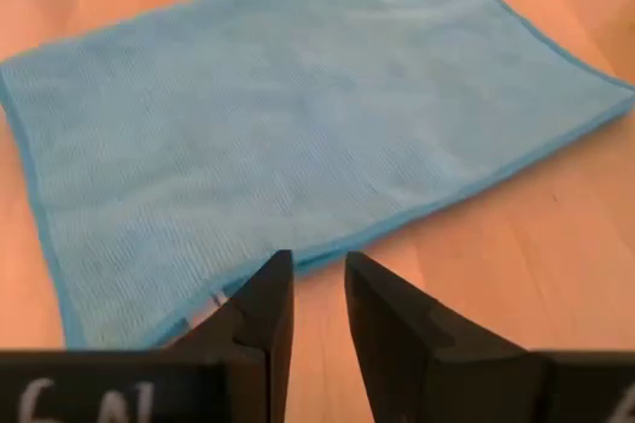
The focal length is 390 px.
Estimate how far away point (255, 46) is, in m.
0.241
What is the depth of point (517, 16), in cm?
24.6
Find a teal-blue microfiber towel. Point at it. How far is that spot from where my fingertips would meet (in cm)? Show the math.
Where the fingertips would meet: at (328, 272), depth ≈ 10.9 cm
Teal-blue microfiber towel: at (263, 121), depth ≈ 21.1 cm
Forward = object depth − fingertip depth = 21.1 − 10.9 = 10.2 cm
Right of the fingertips ≈ -2.5 cm
Down from the fingertips ≈ -6.4 cm
Total distance = √(forward² + right² + down²) = √(10.2² + (-2.5)² + (-6.4)²) = 12.3 cm
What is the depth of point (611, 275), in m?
0.164
